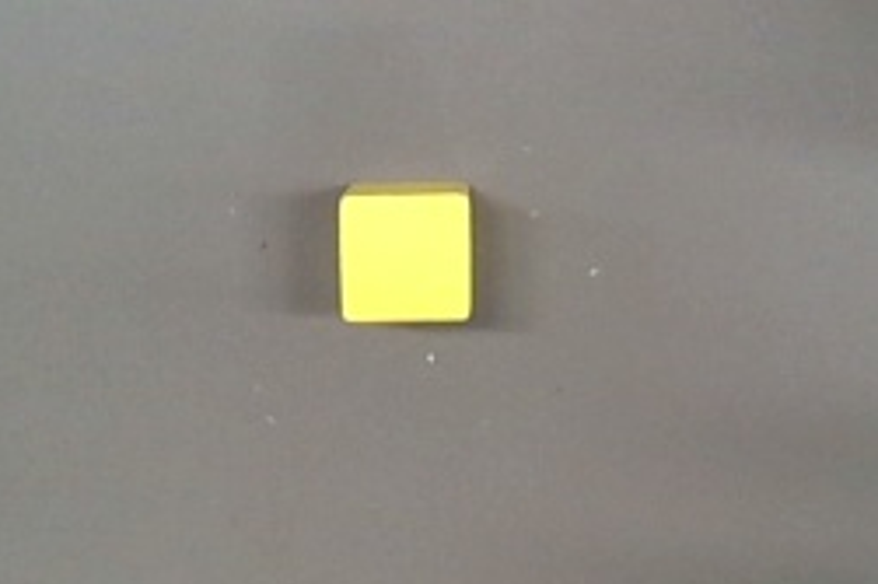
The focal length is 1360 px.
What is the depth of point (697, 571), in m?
0.59
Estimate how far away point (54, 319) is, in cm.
57.1
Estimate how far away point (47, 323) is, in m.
0.57
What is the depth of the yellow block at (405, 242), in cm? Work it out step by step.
Actual size ≈ 5.4 cm
Endpoints: (405, 183), (405, 323)
Size in pixels = 323 - 183 = 140 px
Depth = focal length * actual size / size in pixels = 1360 * 5.4 / 140 = 52.5 cm
